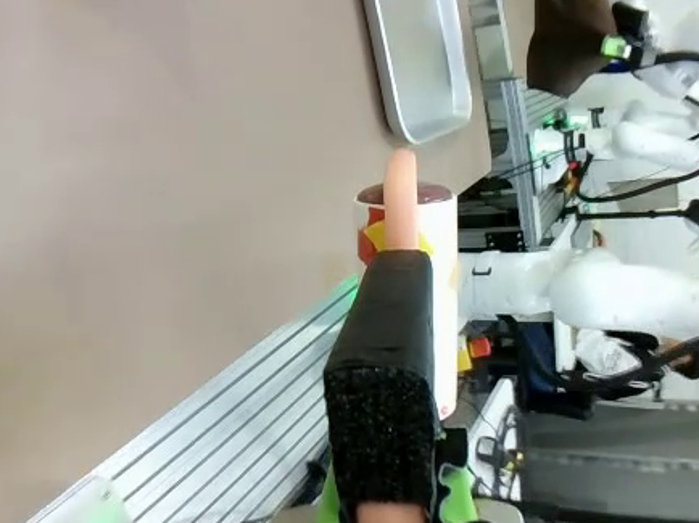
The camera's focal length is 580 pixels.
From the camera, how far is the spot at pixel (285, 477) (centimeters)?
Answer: 79.4 centimeters
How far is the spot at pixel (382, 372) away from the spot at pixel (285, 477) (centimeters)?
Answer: 76.1 centimeters
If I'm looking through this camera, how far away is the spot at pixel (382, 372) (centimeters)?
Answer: 9.7 centimeters
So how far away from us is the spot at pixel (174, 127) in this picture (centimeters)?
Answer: 45.0 centimeters
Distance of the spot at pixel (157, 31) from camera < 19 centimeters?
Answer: No
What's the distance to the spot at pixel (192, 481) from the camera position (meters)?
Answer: 0.643 meters
